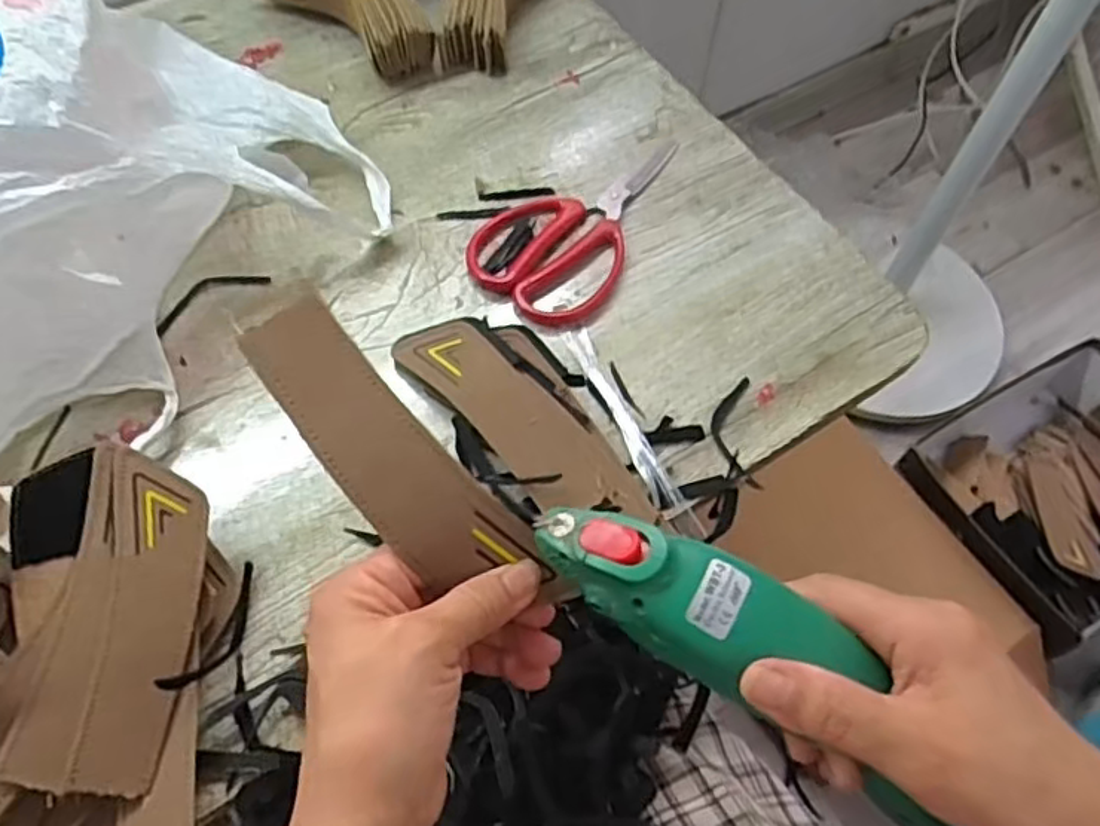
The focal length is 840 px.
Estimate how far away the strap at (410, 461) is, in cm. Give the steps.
Edges: (286, 304), (556, 600)
Physical size across the line of sight ≈ 15.0 cm
Size in the image = √((556 − 286)² + (600 − 304)²) = 401 px
Depth = focal length × physical size ÷ size in the image = 840 × 15.0 ÷ 401 = 31.4 cm
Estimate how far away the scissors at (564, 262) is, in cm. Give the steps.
Edges: (466, 247), (669, 162)
Physical size across the line of sight ≈ 15.2 cm
Size in the image = √((669 − 466)² + (247 − 162)²) = 220 px
Depth = focal length × physical size ÷ size in the image = 840 × 15.2 ÷ 220 = 58.0 cm
